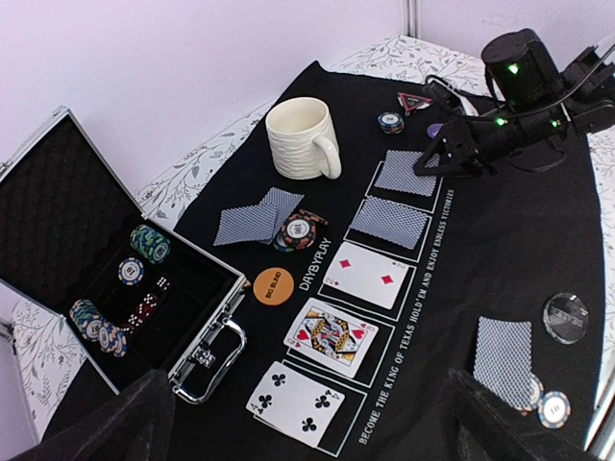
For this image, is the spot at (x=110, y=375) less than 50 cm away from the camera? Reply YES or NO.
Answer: YES.
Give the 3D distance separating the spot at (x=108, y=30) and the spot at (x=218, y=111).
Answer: About 25.7 cm, straight-line.
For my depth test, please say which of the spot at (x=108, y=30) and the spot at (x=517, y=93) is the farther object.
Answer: Probably the spot at (x=108, y=30).
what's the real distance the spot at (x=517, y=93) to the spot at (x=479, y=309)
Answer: Estimated: 23.0 cm.
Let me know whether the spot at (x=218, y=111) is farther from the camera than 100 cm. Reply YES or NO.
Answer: NO.
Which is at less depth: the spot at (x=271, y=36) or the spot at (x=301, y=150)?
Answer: I'd say the spot at (x=301, y=150).
